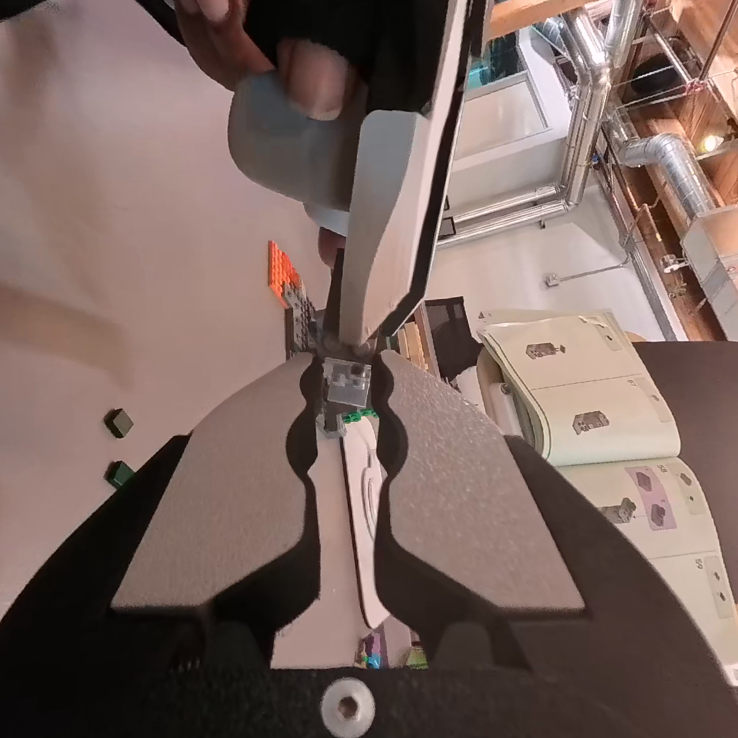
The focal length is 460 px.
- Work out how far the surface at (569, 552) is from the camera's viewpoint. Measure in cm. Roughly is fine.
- 7 centimetres
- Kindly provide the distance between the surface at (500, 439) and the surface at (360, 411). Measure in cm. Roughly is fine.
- 32 centimetres
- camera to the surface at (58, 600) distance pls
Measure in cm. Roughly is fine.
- 6 centimetres
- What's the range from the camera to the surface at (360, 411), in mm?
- 408 millimetres
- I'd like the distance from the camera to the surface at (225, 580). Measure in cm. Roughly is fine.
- 6 centimetres
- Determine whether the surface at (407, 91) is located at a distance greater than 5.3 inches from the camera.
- no
